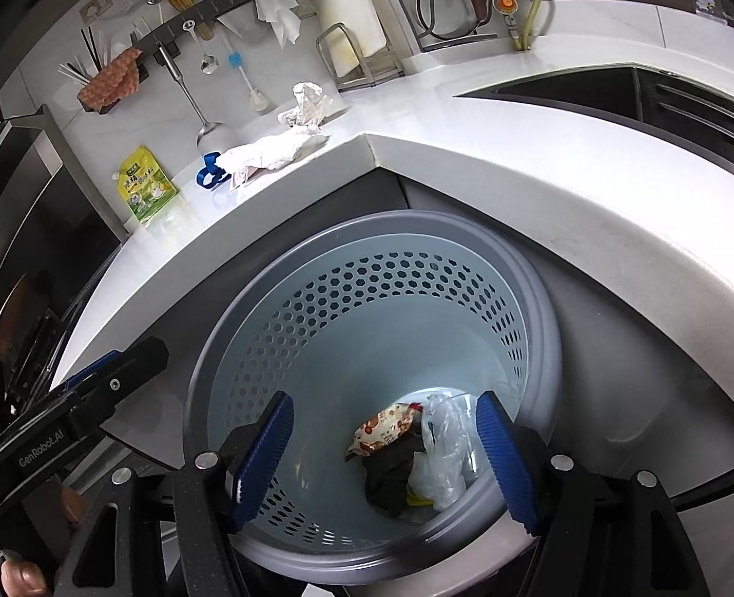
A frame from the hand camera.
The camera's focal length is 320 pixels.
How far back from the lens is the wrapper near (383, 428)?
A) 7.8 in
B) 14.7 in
B)
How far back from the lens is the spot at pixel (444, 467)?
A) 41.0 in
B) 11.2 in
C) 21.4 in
B)
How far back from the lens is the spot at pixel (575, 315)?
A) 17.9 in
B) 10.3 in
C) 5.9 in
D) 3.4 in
C)
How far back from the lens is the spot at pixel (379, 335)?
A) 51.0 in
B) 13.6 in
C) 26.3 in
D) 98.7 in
B)
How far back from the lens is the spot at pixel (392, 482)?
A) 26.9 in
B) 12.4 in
B)
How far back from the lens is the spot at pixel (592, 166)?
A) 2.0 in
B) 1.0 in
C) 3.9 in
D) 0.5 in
C)
